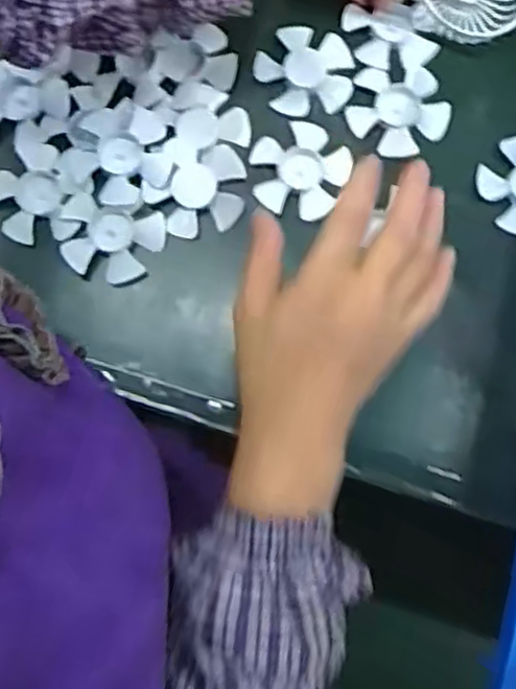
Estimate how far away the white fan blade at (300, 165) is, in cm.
51.9
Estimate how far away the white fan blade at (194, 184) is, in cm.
51.3
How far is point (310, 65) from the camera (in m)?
0.531
